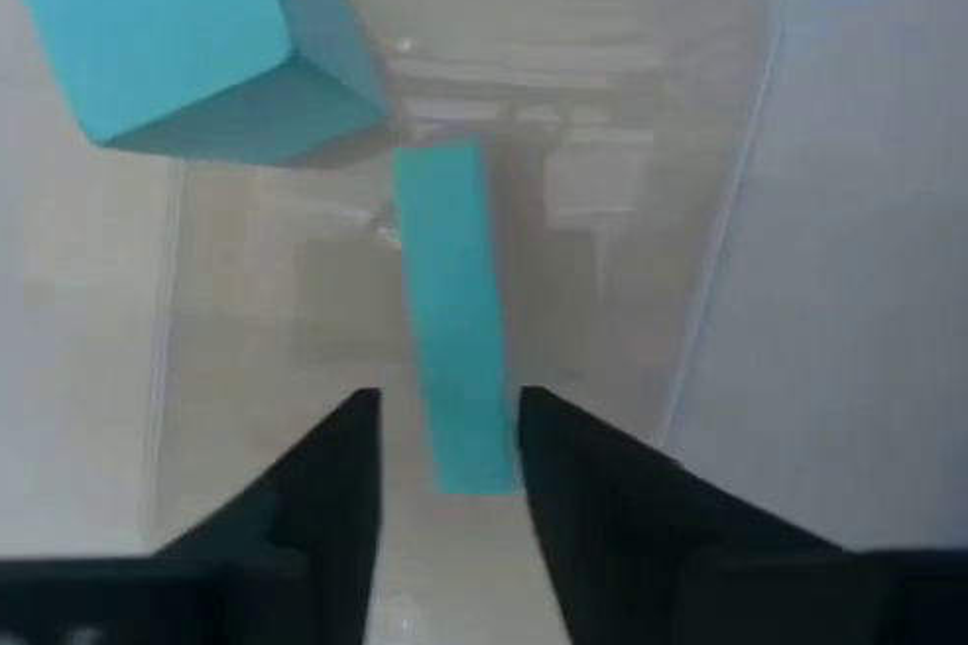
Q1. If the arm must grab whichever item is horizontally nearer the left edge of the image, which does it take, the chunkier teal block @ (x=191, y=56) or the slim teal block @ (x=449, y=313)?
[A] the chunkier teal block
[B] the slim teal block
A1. [A] the chunkier teal block

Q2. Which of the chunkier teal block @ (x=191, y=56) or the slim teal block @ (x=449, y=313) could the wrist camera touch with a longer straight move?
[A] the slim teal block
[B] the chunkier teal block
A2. [A] the slim teal block

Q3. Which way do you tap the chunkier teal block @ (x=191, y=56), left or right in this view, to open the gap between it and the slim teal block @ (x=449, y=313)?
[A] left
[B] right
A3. [A] left

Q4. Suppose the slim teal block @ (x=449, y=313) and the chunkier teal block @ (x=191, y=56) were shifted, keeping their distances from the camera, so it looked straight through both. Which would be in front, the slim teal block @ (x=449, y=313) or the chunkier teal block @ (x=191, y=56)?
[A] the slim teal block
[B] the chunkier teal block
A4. [B] the chunkier teal block

